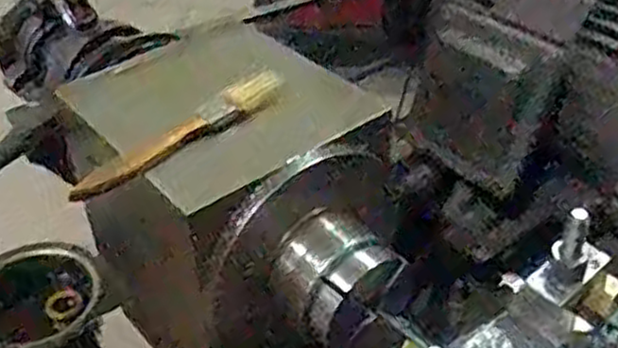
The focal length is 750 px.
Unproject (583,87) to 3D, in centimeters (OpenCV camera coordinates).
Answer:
(21.9, -6.9, 60.3)

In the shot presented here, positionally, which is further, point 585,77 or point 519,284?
point 585,77

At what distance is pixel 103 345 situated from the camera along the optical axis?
27.32 inches

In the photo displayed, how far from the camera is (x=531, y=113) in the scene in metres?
0.616

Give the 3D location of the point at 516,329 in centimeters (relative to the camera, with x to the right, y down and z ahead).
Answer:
(12.3, 9.2, 45.1)

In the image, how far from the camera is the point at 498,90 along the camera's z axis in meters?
0.619

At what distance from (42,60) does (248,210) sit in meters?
0.382

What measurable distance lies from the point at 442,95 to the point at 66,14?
0.334m

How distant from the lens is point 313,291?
1.410ft

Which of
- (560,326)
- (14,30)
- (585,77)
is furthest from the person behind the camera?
(14,30)

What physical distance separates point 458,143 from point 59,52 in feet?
1.244

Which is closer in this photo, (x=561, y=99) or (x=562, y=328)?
(x=562, y=328)

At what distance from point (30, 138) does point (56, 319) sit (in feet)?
0.632

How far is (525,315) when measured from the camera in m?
0.456

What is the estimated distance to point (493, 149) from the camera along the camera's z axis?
0.624 metres

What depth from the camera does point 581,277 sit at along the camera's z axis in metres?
0.439

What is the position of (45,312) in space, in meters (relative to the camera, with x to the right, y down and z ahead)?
(-0.246, 0.130, 0.692)

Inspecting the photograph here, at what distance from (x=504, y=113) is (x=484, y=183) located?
0.198ft

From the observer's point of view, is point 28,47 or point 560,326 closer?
point 560,326

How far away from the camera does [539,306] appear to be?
0.458m

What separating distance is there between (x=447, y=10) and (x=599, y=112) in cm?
16.5

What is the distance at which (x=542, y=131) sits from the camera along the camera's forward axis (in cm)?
61.5

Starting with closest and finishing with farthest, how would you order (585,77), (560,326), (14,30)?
(560,326), (585,77), (14,30)
